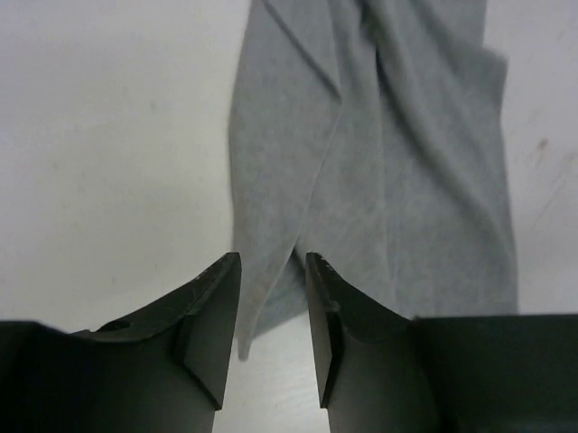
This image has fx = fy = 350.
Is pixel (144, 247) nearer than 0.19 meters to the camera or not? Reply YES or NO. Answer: NO.
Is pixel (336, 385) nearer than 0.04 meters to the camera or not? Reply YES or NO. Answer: NO.
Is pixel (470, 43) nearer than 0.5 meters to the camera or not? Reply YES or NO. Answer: YES.
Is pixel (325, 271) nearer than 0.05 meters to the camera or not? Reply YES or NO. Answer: NO.
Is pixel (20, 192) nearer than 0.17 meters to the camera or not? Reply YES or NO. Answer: NO.
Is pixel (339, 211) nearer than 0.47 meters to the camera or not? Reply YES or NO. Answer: YES.
